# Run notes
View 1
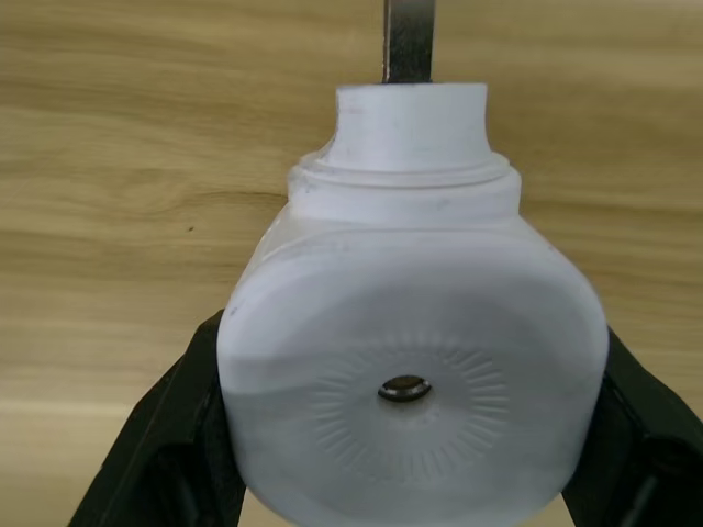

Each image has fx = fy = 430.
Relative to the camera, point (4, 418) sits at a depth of 14.1 centimeters.
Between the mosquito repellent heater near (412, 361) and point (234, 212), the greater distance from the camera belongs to point (234, 212).
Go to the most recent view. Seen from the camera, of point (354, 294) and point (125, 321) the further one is point (125, 321).
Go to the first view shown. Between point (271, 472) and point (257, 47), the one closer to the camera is point (271, 472).
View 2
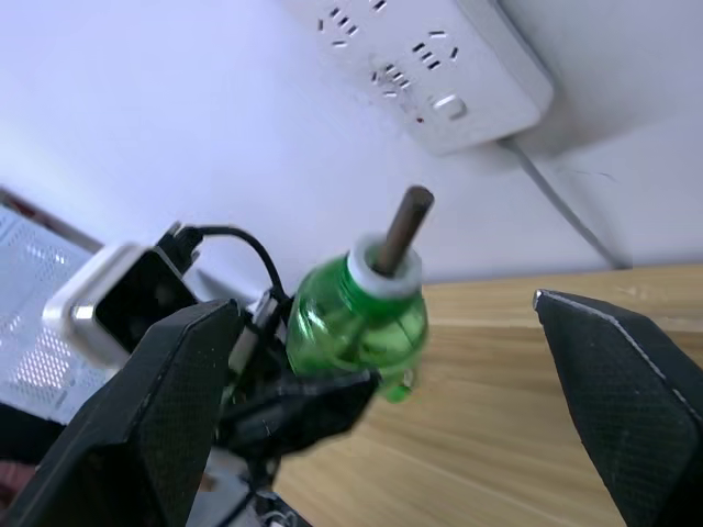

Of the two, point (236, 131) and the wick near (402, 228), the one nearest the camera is the wick near (402, 228).
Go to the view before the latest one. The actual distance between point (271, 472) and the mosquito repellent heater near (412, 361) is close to 2.9 centimeters.
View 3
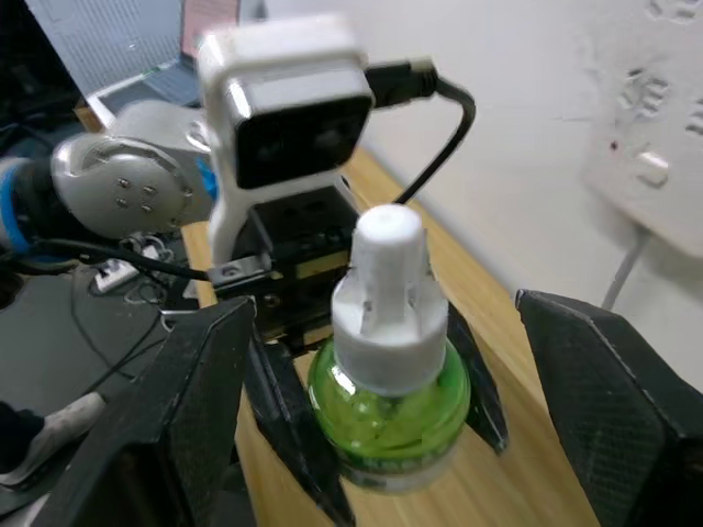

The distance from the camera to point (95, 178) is 21.5 centimeters.
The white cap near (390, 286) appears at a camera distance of 8.6 centimeters.
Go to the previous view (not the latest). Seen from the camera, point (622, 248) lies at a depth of 34.1 centimeters.
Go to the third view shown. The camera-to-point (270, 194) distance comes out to 15.1 centimeters.
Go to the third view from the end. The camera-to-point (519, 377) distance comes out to 6.3 centimeters.
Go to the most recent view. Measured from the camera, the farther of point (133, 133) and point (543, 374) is point (133, 133).
